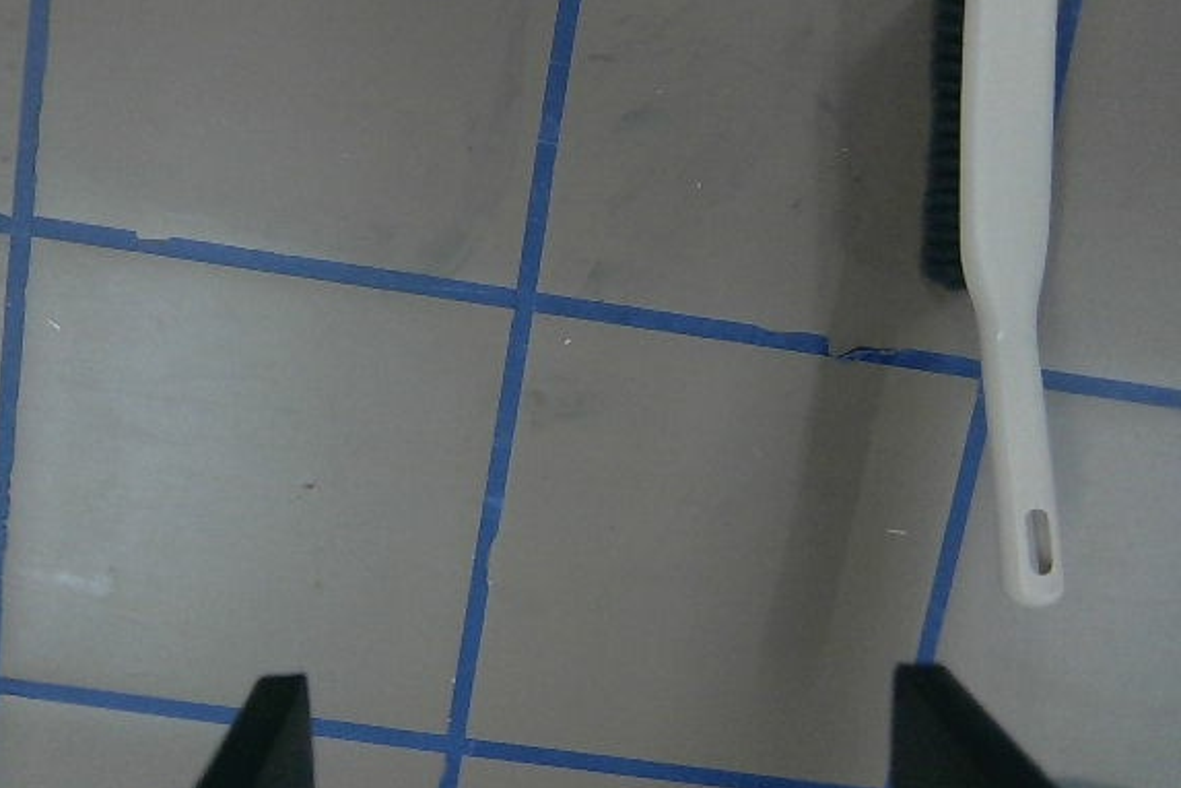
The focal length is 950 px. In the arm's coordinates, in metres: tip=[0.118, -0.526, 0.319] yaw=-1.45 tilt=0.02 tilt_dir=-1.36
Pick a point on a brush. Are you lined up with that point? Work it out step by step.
Brush: at (996, 19)
Where the gripper would land: (538, 402)
Error right in the image ≈ 0.197 m
Error up in the image ≈ 0.171 m
Image right, in the arm's axes = (cos(yaw), sin(yaw)) = (cos(-1.45), sin(-1.45)) = (0.121, -0.993)
Image up, in the arm's axes = (-sin(yaw), cos(yaw)) = (0.993, 0.121)
Move = error right * image right + error up * image up = 0.197 * (0.121, -0.993) + 0.171 * (0.993, 0.121) = (0.194, -0.175) m
Target = tip + move = (0.118, -0.526) + (0.194, -0.175) = (0.312, -0.701) m
Length of the move = sqrt(0.194^2 + (-0.175)^2) = 0.261 m
Lined up (within 0.02 m)? 0.261 >= 0.02, so no
